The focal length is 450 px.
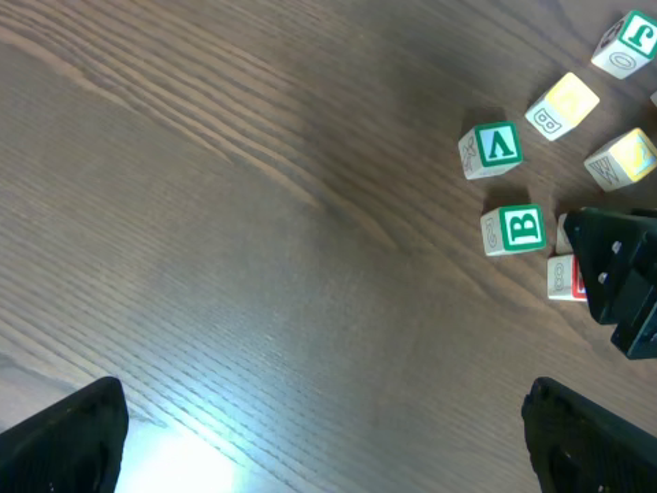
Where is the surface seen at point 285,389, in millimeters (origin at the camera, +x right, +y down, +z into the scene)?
(-30, 98, 304)

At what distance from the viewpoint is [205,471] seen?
0.294 meters

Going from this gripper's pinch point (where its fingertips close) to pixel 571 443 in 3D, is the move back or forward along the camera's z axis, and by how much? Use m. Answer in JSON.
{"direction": "back", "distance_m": 0.019}

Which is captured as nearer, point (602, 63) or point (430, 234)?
point (430, 234)

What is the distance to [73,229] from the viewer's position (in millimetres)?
306

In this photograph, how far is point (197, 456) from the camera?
29.4cm

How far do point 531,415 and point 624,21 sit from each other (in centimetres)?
35.4

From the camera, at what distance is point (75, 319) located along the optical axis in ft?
0.980

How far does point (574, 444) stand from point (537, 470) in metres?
0.016

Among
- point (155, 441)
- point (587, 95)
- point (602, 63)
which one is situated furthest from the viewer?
point (602, 63)

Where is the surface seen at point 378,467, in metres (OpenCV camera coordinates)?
(0.034, 0.151, 0.302)

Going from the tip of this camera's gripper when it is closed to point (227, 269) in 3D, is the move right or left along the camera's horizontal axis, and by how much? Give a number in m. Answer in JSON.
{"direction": "left", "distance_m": 0.068}

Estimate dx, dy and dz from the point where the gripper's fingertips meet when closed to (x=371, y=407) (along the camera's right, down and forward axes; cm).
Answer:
(3.2, 7.7, 21.2)

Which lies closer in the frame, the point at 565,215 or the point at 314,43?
the point at 565,215

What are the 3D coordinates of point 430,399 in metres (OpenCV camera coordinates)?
(0.071, 0.106, 0.310)

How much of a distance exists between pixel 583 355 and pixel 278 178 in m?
0.255

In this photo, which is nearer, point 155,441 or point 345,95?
point 155,441

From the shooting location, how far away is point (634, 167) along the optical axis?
31.1 centimetres

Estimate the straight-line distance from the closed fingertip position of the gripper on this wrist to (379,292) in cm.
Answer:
22.5

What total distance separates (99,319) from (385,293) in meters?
0.198

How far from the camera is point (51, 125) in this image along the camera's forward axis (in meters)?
0.314

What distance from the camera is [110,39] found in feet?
1.067

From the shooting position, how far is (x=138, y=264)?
306mm

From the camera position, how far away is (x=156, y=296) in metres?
0.305

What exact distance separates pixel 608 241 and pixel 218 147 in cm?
26.0

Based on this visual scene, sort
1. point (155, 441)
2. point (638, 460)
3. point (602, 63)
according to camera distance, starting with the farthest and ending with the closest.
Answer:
point (602, 63) → point (155, 441) → point (638, 460)

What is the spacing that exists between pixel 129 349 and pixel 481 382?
24.5 centimetres
